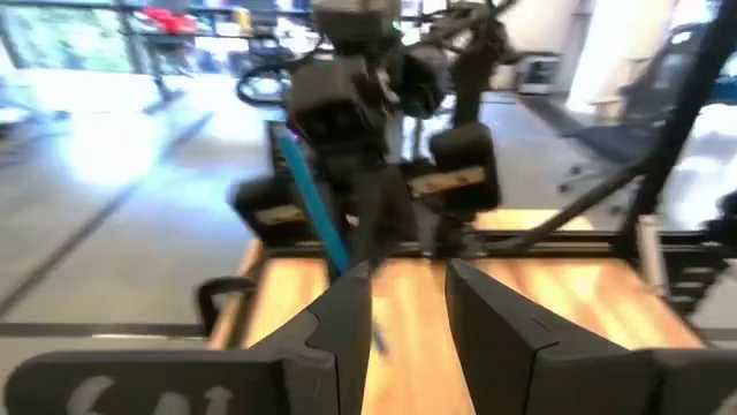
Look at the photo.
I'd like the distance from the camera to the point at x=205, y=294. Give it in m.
Around 0.61 m.
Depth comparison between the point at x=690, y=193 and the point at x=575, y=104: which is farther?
Looks like the point at x=575, y=104.
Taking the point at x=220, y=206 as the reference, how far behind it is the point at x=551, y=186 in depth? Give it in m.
Just about 0.51 m.
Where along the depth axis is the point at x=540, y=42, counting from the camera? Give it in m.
About 4.42 m from the camera.
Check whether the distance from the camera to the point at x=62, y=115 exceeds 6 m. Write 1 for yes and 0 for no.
0
